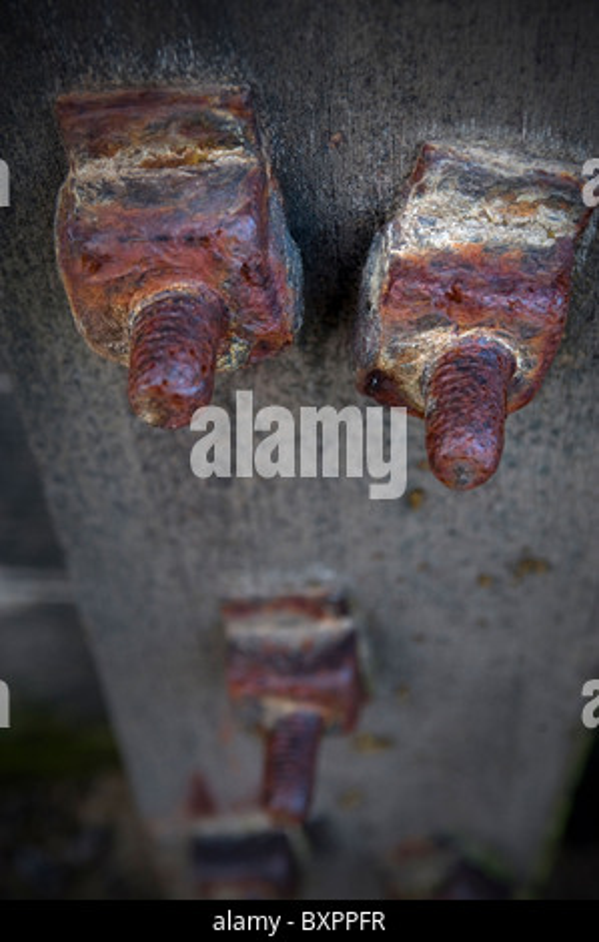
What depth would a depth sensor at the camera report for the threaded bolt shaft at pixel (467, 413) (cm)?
28.7 centimetres
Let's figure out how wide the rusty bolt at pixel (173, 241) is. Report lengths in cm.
4.9 centimetres
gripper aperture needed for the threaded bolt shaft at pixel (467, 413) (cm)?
1.7 centimetres
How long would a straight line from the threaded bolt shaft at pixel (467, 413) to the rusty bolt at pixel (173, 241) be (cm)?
7.3 centimetres
